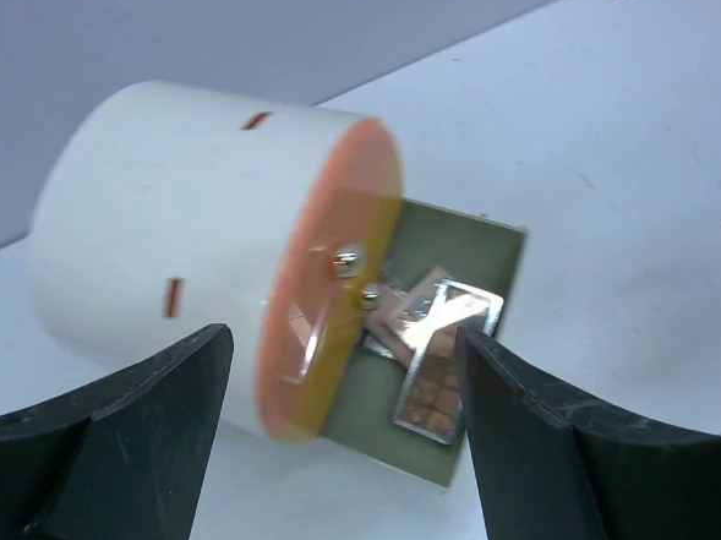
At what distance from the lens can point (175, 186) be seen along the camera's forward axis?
26.6 cm

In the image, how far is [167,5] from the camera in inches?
16.25

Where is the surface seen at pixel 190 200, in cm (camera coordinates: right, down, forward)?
(-9.2, -3.8, 26.0)

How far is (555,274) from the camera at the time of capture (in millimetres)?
471

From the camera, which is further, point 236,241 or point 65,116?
point 65,116

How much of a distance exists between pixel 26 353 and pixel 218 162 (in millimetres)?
423

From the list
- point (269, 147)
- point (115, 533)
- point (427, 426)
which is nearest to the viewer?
point (115, 533)

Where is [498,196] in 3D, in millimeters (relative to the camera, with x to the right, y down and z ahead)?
(145, -77, 508)

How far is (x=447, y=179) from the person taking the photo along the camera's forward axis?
524 mm

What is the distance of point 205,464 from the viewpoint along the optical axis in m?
0.128

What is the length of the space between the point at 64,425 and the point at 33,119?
496mm

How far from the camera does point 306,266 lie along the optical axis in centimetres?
26.0

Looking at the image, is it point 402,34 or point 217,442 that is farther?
point 402,34

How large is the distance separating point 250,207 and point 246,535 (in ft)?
1.096

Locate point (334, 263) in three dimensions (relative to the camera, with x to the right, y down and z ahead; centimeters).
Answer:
(-1.5, -0.4, 28.9)

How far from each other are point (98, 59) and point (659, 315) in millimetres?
561

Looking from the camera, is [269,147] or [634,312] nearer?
[269,147]

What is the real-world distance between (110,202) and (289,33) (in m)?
0.299

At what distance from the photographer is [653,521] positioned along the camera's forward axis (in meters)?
0.054

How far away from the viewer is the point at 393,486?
428mm

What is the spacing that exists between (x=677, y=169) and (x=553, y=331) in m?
0.215

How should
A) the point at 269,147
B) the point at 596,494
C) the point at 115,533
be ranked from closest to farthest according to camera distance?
the point at 596,494
the point at 115,533
the point at 269,147

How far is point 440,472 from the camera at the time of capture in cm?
35.5
